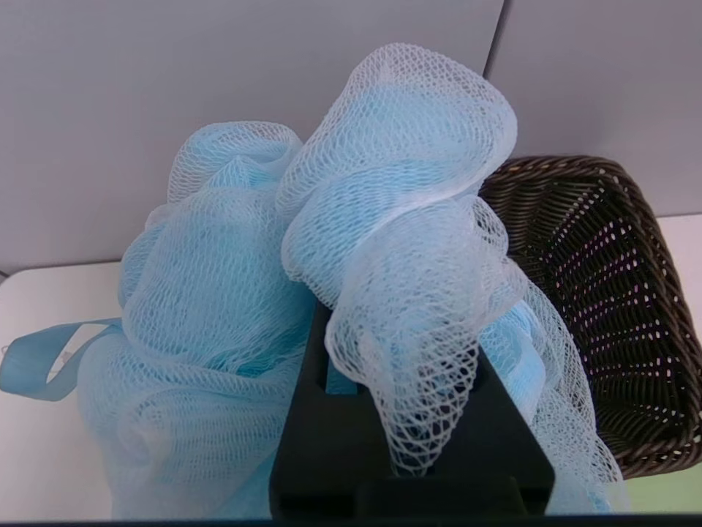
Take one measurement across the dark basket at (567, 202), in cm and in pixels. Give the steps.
True size ~ 20.0 cm
Edge pixels: (542, 156), (695, 464)
Size in pixels = sqrt((695 - 542)**2 + (464 - 156)**2) = 344 px
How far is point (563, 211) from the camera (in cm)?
35.1
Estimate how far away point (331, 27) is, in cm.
22.5
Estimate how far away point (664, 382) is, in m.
0.276
